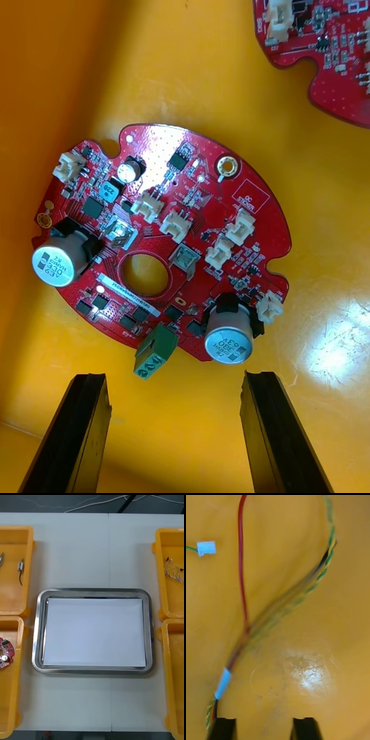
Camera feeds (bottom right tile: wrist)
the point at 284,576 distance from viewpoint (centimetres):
11.4
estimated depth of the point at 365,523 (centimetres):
10.9
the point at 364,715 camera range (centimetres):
17.0
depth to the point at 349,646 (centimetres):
13.9
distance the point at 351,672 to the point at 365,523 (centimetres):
9.3
